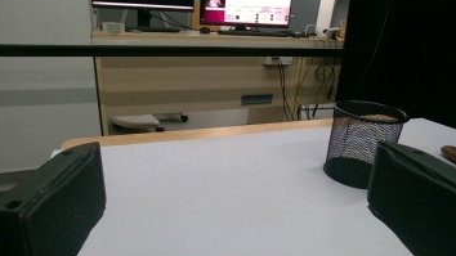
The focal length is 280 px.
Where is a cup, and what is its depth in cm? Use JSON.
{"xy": [362, 140], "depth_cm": 35.0}
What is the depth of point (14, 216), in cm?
5.4
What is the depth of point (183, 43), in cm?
143.0
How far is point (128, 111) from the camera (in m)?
1.519
